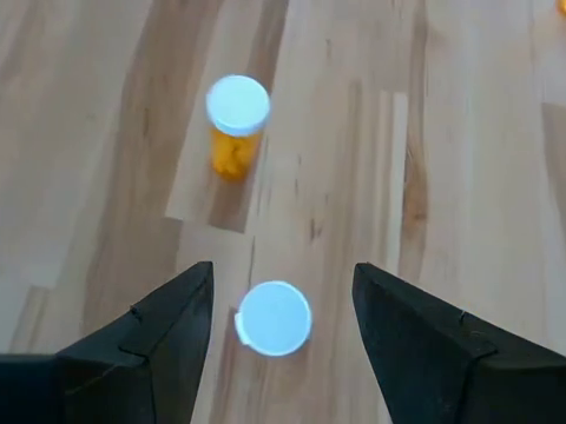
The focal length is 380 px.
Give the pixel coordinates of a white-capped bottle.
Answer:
[272, 318]

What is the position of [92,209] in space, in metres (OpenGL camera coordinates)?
(-0.102, 0.002, -0.198)

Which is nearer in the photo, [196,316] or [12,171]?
[196,316]

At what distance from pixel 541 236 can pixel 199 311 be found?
9.29 inches

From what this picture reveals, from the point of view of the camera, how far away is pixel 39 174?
19.7 cm

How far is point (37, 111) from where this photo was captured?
207mm

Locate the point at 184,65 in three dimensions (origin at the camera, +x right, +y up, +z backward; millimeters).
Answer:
(-61, 90, -232)

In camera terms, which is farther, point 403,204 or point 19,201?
point 403,204

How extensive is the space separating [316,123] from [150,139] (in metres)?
0.10

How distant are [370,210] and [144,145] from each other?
0.445ft

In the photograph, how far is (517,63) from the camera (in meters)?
0.28

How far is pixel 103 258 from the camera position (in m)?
0.19

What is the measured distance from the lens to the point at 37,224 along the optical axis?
19.0cm

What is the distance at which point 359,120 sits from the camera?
0.795 feet

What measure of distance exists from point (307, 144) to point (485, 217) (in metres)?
0.12

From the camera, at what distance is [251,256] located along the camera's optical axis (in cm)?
20.6

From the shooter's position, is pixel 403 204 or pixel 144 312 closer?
pixel 144 312

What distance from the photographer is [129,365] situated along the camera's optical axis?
0.05m
